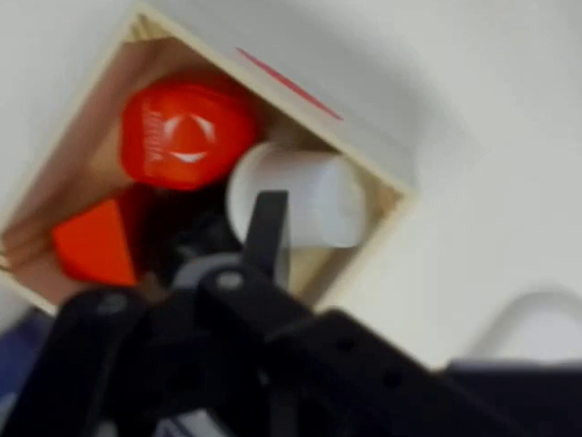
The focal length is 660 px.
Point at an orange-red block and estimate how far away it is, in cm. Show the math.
Pixel: (94, 242)
Edge pixels: (52, 229), (137, 238)
Size in pixels = √((137 − 52)² + (238 − 229)²) = 85 px
Actual size ≈ 3.7 cm
Depth = focal length × actual size ÷ size in pixels = 660 × 3.7 ÷ 85 = 28.7 cm
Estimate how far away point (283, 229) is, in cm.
14.0
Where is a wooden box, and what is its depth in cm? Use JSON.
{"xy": [294, 64], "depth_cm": 31.3}
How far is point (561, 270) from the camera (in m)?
0.324
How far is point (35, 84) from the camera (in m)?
0.324
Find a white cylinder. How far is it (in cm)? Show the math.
Pixel: (323, 198)
Edge pixels: (293, 247), (303, 150)
Size in pixels = √((303 − 293)² + (247 − 150)²) = 98 px
Actual size ≈ 4.0 cm
Depth = focal length × actual size ÷ size in pixels = 660 × 4.0 ÷ 98 = 26.9 cm
